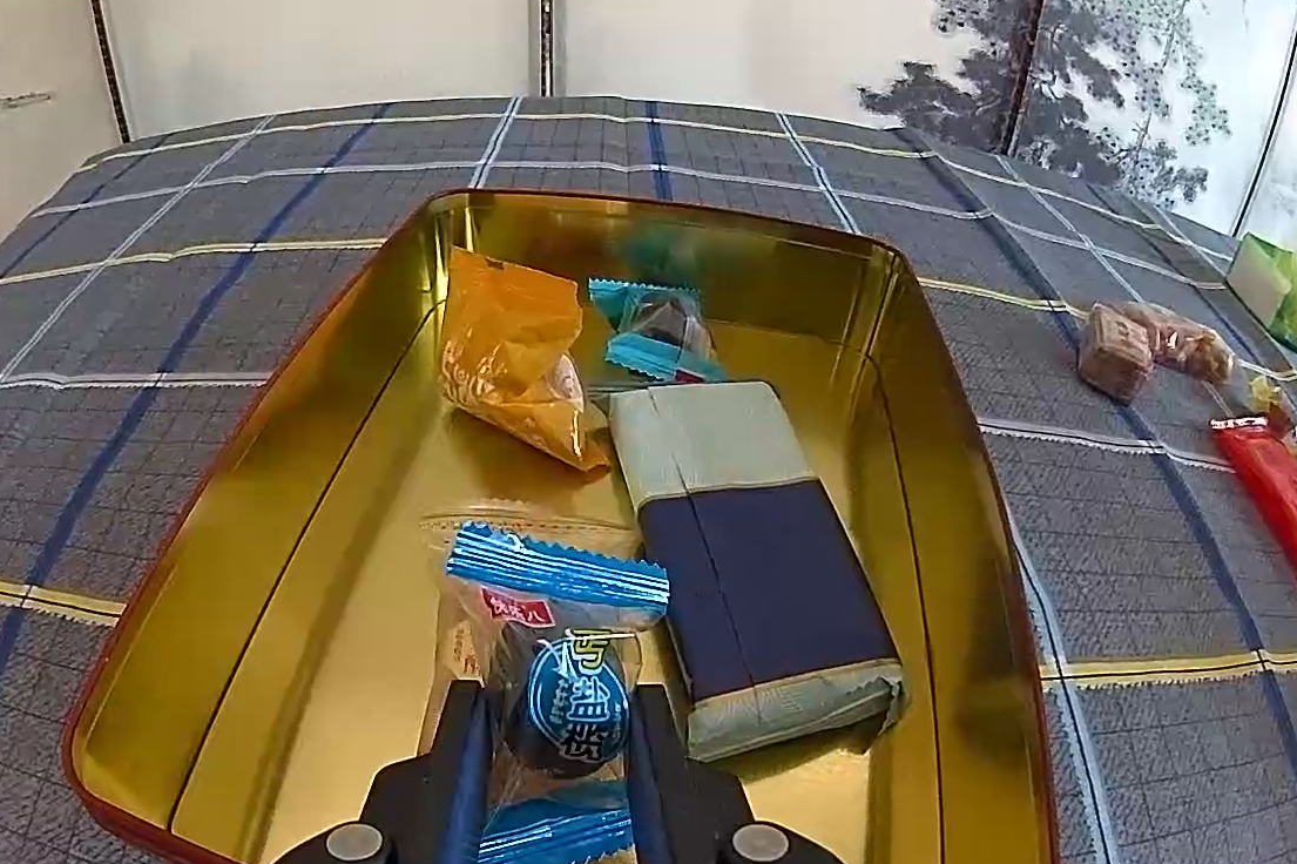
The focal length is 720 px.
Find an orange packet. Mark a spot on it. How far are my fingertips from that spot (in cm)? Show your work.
Where the fingertips would meet: pixel (559, 708), depth ≈ 13.1 cm
Orange packet: pixel (513, 357), depth ≈ 20.5 cm
Forward = object depth - fingertip depth = 20.5 - 13.1 = 7.4 cm
Right of the fingertips ≈ -1.3 cm
Down from the fingertips ≈ -8.2 cm
Distance = sqrt(forward^2 + right^2 + down^2) = sqrt(7.4^2 + (-1.3)^2 + (-8.2)^2) = 11.1 cm
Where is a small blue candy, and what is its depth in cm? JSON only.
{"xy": [660, 328], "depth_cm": 23.3}
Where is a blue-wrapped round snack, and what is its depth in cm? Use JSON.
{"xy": [574, 694], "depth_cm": 10.6}
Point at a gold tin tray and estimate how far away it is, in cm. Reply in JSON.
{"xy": [965, 474], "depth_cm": 16.2}
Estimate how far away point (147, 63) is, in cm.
58.9
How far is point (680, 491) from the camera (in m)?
0.193
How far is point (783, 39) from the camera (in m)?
0.569
